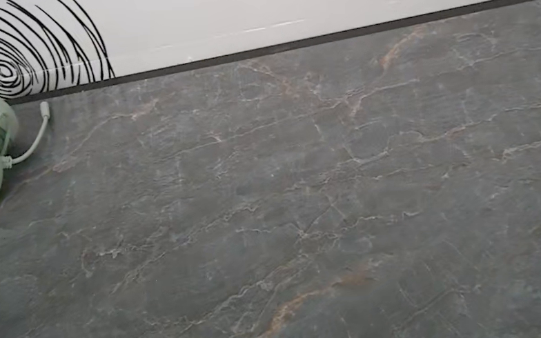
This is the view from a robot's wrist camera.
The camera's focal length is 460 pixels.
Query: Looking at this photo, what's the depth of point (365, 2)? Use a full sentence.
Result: From the viewpoint of this photo, point (365, 2) is 519 mm away.
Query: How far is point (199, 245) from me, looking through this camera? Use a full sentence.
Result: Point (199, 245) sits 389 mm from the camera.
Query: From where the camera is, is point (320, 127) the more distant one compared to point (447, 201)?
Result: Yes.
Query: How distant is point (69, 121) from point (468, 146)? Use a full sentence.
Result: The vector from point (468, 146) to point (69, 121) has a length of 431 mm.
